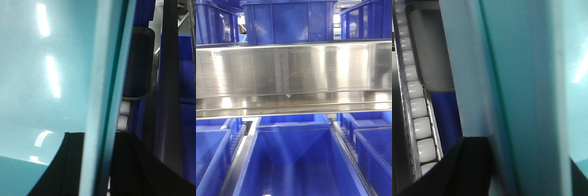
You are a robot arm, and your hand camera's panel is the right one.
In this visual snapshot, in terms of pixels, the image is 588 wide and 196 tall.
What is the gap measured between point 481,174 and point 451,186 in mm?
10

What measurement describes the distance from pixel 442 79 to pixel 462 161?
0.377 m

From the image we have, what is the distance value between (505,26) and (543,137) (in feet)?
0.114

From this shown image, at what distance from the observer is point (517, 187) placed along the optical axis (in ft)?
0.273

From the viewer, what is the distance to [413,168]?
371 mm

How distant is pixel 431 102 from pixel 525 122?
36.6 centimetres

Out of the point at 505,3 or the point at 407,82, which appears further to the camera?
the point at 407,82

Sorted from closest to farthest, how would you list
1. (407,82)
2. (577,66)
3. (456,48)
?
(456,48) → (577,66) → (407,82)

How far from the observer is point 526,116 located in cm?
7.2

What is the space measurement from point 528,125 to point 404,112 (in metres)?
0.371

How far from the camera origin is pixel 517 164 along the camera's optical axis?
8.1cm

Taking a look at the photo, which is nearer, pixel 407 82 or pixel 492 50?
pixel 492 50

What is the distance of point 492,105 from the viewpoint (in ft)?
0.284

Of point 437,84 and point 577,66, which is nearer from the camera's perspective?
point 577,66

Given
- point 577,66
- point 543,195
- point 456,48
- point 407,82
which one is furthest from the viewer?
point 407,82

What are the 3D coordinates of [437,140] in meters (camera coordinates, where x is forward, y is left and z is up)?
(0.383, 0.078, -0.062)

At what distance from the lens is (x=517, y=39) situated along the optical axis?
0.225 feet

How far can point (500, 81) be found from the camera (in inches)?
3.23

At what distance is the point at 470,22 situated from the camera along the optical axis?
0.300 feet

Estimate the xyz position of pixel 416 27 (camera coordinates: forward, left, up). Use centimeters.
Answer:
(51.1, 15.0, 14.4)

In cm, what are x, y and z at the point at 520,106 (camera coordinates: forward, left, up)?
(7.3, -0.9, -0.3)

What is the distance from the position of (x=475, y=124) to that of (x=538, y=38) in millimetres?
66

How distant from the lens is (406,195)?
6.8 centimetres
